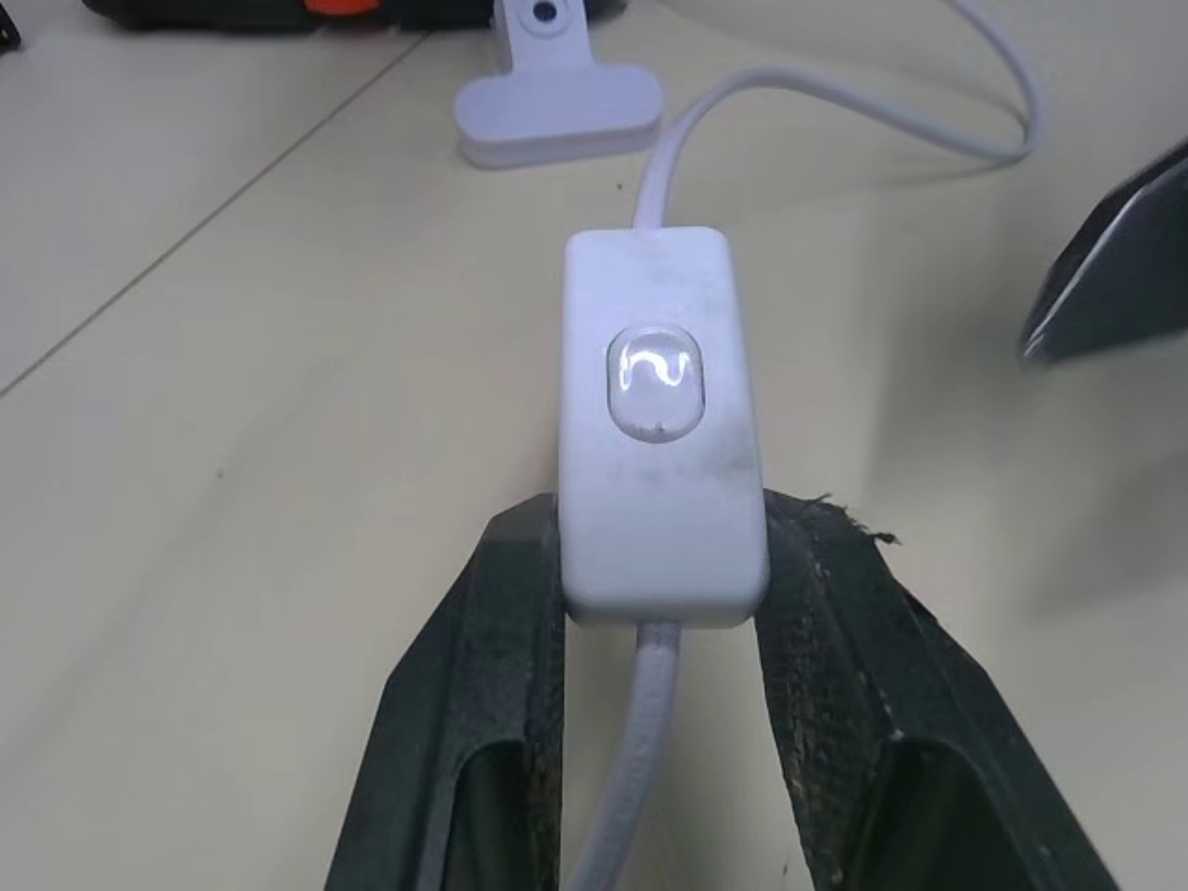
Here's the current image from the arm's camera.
<question>Looking at the white inline switch, how wide is it?</question>
<answer>0.9 inches</answer>
